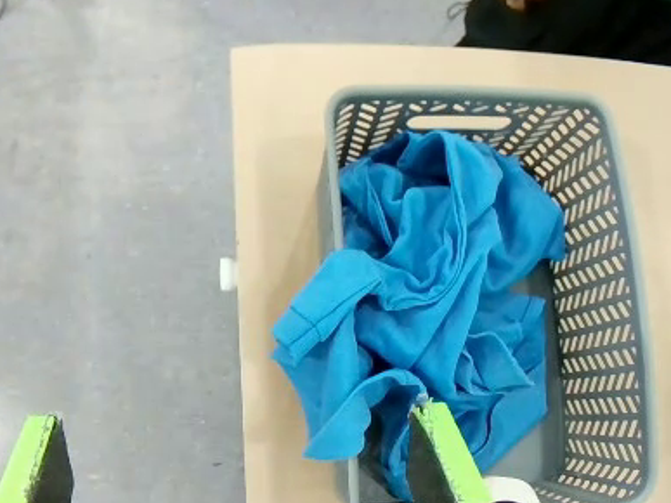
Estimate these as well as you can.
Pixel (555, 11) sits 31.4 inches from the camera.
In the comparison between pixel (491, 318) and pixel (28, 28), the closer to the camera is pixel (491, 318).
The estimated depth of pixel (527, 392) from the camera is 19.2 inches.
Pixel (512, 261) appears at a camera distance of 18.4 inches.
distance from pixel (555, 11) to pixel (491, 318) is roughly 21.5 inches
